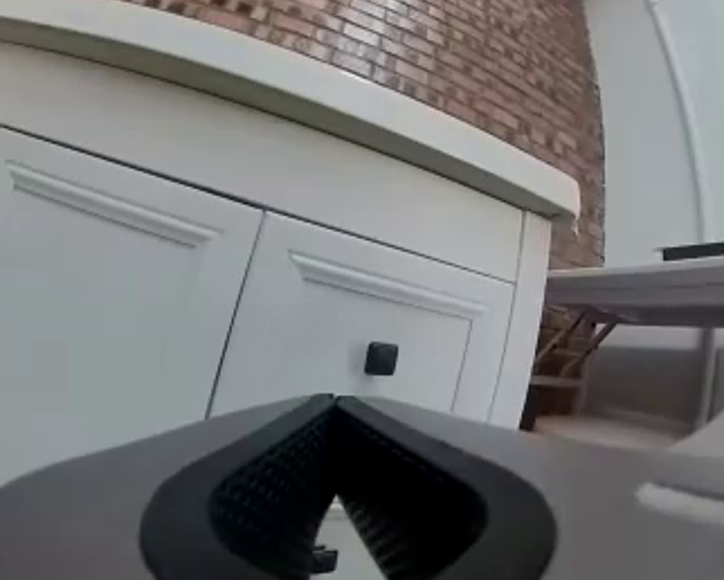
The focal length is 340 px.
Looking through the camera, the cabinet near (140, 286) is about 25.7cm away.
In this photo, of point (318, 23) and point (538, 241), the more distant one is point (318, 23).
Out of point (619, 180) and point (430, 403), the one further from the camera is point (619, 180).
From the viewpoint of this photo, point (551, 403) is 97.2cm away.
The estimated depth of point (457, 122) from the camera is 31.9cm.
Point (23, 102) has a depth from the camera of 20.1cm.
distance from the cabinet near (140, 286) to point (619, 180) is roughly 151.2cm
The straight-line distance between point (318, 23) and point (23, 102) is 82.6cm.
